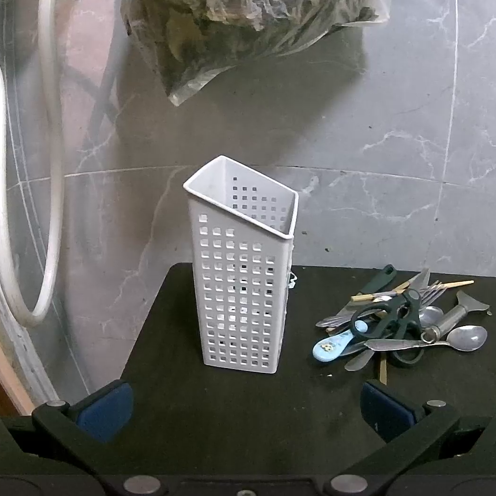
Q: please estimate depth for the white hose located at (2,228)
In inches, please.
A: 10.6 inches
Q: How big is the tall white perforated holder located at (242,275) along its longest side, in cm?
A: 19.5 centimetres
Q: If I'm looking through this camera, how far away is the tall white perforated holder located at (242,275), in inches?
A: 10.2 inches
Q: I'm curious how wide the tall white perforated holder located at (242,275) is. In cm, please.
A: 7.2 centimetres
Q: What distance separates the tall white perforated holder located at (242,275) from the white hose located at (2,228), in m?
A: 0.232 metres
